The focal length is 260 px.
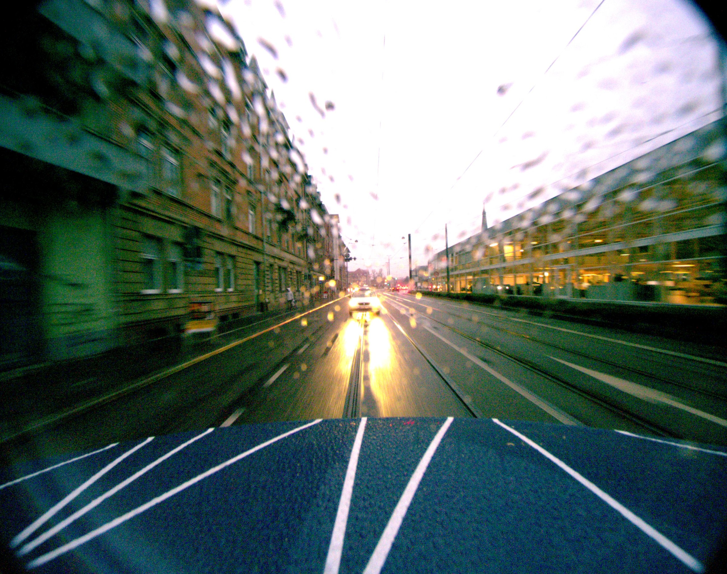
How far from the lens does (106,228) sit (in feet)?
22.4

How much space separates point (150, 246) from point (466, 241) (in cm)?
3171

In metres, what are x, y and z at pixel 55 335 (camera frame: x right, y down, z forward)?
(-6.88, 1.02, 5.69)

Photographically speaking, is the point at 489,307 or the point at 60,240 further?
the point at 489,307

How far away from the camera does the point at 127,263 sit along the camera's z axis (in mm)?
7441

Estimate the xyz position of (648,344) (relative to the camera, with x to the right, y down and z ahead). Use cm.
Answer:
(765, 145, 687)

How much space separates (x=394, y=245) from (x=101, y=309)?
21003 millimetres

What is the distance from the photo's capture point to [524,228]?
2255 cm

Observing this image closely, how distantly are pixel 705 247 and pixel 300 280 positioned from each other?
46.7 meters

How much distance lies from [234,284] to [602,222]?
2914 cm

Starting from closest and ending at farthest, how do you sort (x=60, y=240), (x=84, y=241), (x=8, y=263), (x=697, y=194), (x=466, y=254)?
1. (x=8, y=263)
2. (x=60, y=240)
3. (x=84, y=241)
4. (x=697, y=194)
5. (x=466, y=254)

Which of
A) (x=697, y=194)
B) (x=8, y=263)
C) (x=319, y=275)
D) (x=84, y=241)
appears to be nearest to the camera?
(x=8, y=263)

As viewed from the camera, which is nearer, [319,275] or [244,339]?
[244,339]

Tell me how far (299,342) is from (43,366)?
18.2 ft

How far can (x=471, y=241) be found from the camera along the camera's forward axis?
102 ft

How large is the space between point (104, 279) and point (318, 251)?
31.3 metres

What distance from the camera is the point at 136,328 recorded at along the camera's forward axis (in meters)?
7.58

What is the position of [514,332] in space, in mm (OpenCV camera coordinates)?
(4880, 1388, 8320)

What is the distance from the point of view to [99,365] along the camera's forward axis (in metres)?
6.13

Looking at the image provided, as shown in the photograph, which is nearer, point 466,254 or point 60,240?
point 60,240

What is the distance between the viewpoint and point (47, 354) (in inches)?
218

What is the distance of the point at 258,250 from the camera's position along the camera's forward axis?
1620cm

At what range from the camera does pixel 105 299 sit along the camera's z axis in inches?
267
